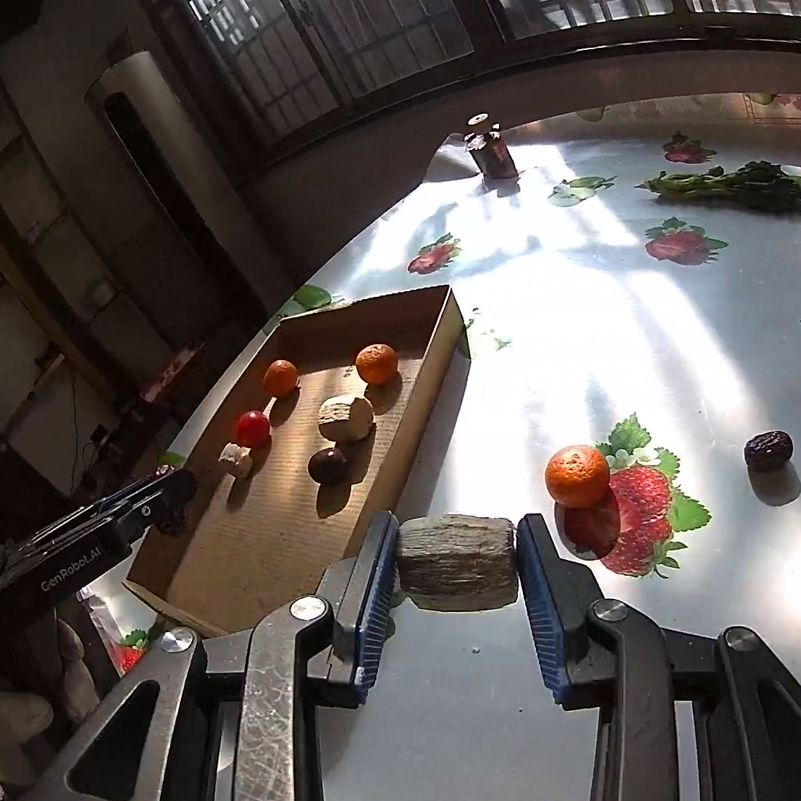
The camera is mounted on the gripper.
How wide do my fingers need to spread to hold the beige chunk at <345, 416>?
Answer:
0.039 meters
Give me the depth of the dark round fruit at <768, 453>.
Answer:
0.177 meters
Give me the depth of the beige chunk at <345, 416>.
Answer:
0.293 meters
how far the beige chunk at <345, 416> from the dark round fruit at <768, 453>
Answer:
0.255 meters
